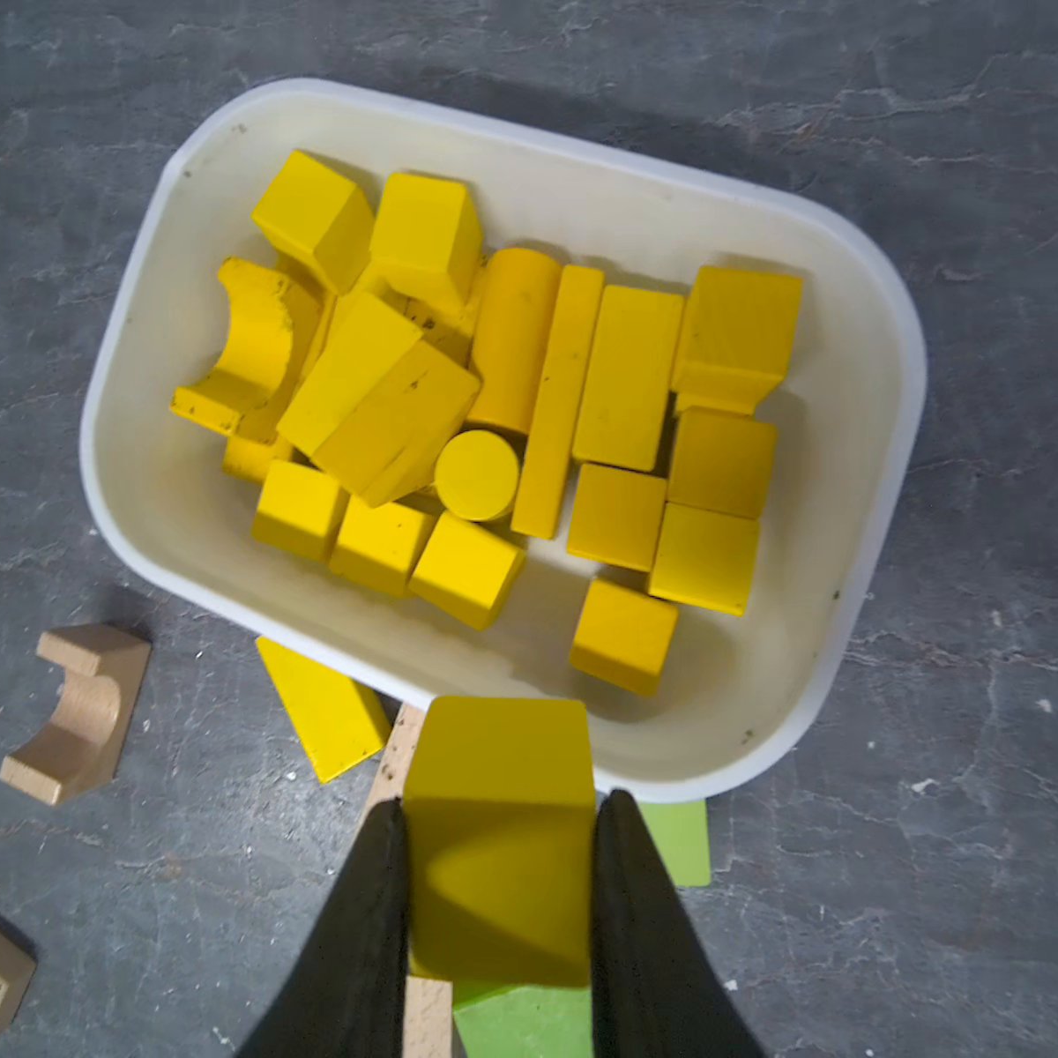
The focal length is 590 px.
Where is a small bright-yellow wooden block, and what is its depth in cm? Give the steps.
Location: (496, 759)
Endpoints: (408, 849), (592, 849)
Apparent size = 592 - 408 = 184 px
True size: about 2.6 cm
Depth = focal length * true size / apparent size = 590 * 2.6 / 184 = 8.3 cm
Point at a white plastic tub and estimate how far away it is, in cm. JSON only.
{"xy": [875, 319], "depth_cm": 16.4}
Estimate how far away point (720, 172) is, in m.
0.237
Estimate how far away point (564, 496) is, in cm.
21.3
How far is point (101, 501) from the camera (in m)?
0.199
